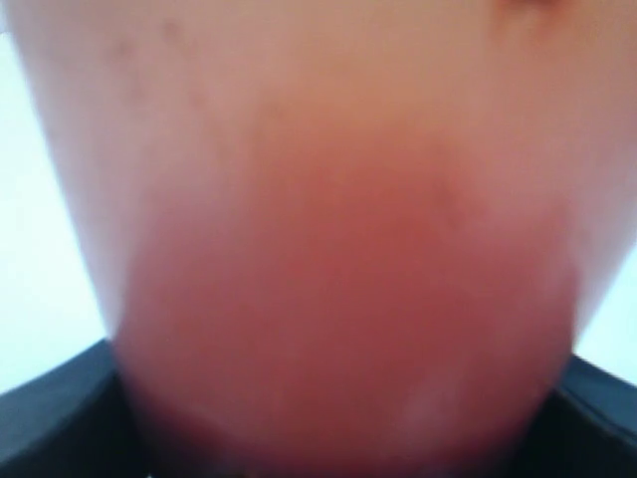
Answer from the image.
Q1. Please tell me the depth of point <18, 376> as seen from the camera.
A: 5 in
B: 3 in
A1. A

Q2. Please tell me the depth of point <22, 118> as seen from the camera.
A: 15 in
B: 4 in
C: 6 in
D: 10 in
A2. D

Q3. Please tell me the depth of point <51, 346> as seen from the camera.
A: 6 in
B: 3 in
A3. A

